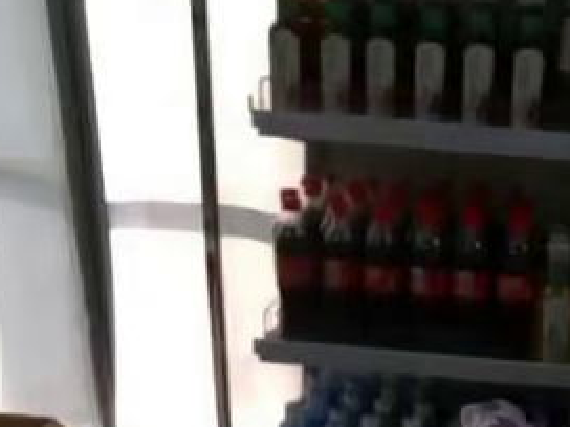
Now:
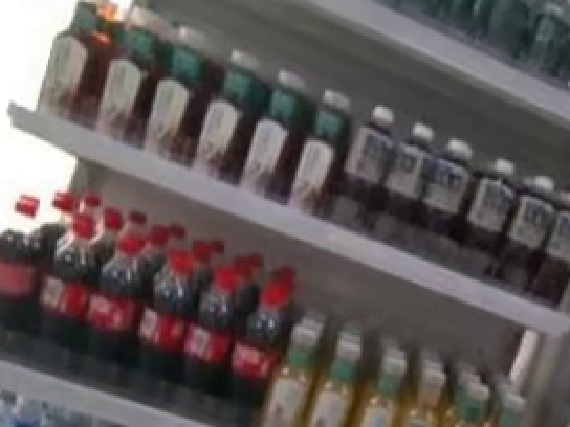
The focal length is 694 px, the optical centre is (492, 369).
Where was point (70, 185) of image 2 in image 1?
[306, 167]
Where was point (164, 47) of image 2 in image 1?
[360, 7]
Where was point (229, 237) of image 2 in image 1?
[454, 173]
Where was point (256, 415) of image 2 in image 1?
[533, 339]
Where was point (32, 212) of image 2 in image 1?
[296, 206]
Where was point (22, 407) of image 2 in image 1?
[327, 377]
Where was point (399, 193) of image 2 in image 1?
out of view
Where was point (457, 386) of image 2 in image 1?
out of view
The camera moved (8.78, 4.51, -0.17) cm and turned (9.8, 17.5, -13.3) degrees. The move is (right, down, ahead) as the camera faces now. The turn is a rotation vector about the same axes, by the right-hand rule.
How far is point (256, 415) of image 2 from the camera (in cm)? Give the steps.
In image 1: (533, 339)
Lens distortion: small
Corrected for the turn = (533, 339) rotated by (-9.8, -17.5, 13.3) degrees = (310, 444)
Parallax in x = 310 - 256 = 54 px
Pixels from centre = 310 - 492 = -182 px
Depth = (focal length × move right - pixels from centre × move ahead) / parallax = (694 × 8.78 - (-182) × (-0.17)) / 54 = (6093.32 - 30.94) / 54 = 6062.38 / 54 = 112.3 cm
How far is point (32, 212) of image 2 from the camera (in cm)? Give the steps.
In image 1: (296, 206)
Lens distortion: too large to triangulate
Depth by eye ≈ 101.2 cm
